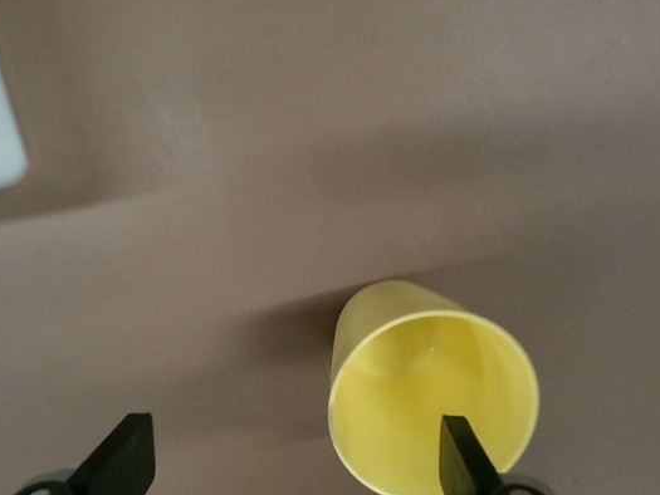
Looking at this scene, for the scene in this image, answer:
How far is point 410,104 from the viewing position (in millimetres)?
232

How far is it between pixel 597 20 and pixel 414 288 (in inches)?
6.00

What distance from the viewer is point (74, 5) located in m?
0.213

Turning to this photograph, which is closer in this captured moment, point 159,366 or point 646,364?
point 159,366

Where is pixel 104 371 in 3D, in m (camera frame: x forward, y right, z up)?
(0.245, -0.115, -0.063)

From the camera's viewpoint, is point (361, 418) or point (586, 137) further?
point (586, 137)

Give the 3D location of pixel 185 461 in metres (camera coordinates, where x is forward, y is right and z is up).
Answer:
(0.258, -0.078, -0.116)

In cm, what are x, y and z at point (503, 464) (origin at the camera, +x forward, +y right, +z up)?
(17.7, 6.4, -8.0)

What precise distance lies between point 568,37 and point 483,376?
0.534 feet

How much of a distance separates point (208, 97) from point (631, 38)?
0.662 feet

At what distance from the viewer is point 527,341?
25.9cm

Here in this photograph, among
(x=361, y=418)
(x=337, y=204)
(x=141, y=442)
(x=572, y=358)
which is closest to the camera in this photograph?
(x=141, y=442)

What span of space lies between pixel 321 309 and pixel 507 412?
10.0 centimetres

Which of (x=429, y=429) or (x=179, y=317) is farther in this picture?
(x=179, y=317)

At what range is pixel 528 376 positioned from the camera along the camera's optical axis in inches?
6.72

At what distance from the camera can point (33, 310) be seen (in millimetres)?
237

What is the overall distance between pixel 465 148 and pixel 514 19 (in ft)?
0.204

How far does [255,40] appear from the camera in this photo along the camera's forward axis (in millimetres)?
221

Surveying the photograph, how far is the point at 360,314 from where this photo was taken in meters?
0.204

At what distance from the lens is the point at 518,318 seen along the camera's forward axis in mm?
256

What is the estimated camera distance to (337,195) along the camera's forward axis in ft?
0.778

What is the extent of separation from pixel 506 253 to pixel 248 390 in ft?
0.494

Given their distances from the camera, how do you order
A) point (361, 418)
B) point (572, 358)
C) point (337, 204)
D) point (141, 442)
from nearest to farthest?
point (141, 442) < point (361, 418) < point (337, 204) < point (572, 358)
